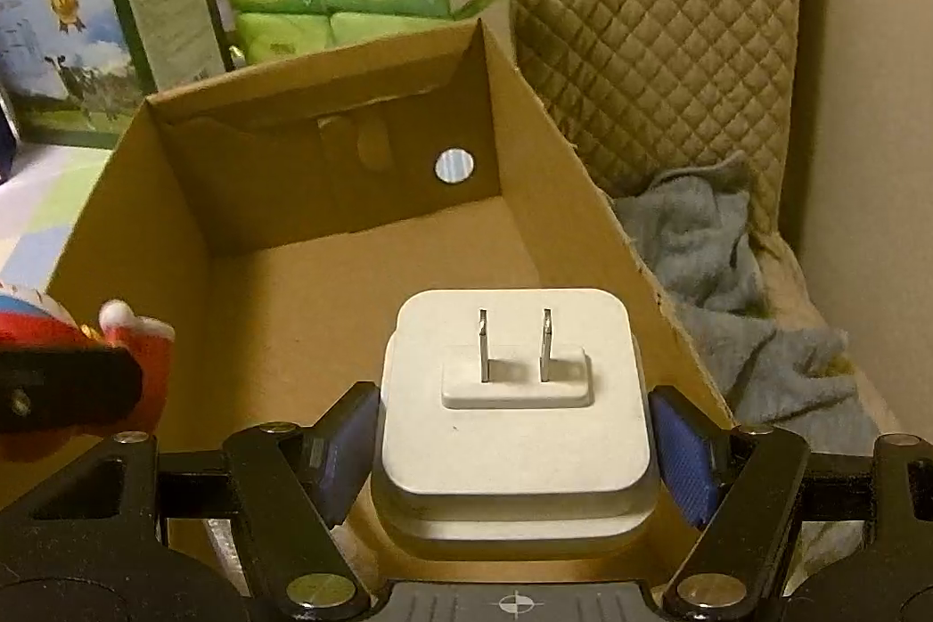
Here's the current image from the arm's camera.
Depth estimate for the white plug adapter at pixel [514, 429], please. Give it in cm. about 11.9 centimetres
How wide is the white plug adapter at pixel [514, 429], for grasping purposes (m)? about 0.050 metres
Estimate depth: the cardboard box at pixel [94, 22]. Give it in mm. about 469 millimetres
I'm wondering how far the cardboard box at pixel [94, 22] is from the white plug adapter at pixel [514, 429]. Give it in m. about 0.548 metres
